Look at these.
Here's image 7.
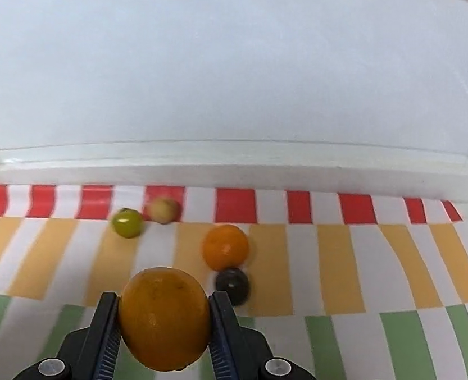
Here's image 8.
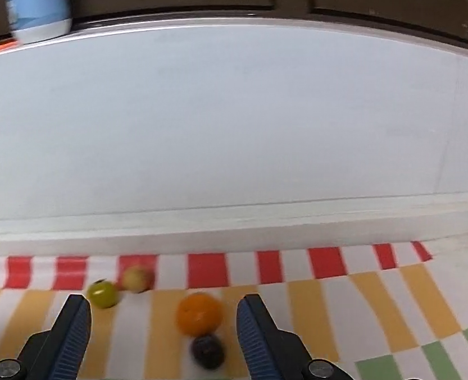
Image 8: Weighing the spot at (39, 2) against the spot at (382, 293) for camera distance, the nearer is the spot at (39, 2).
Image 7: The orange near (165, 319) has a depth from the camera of 100 mm.
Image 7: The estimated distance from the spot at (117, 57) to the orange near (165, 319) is 272 mm.
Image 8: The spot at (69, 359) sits 82 mm from the camera.
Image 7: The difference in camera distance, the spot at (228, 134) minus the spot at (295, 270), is 55 mm.
